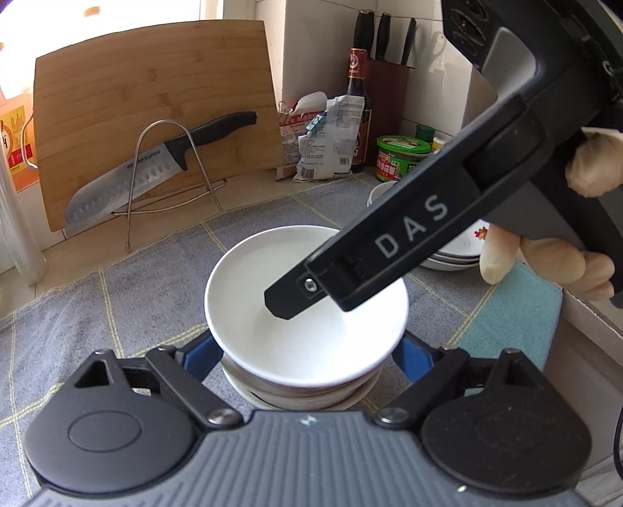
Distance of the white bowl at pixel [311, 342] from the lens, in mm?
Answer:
Looks like 168 mm.
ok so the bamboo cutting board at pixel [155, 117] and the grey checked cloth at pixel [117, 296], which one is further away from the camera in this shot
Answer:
It's the bamboo cutting board.
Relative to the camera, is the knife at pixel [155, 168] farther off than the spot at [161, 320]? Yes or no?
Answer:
yes
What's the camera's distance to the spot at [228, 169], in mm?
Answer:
The camera is 381 mm from the spot at [228, 169].
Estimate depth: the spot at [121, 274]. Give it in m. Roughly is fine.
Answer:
Depth: 0.29 m.
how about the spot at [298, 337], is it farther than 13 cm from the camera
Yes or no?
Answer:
yes
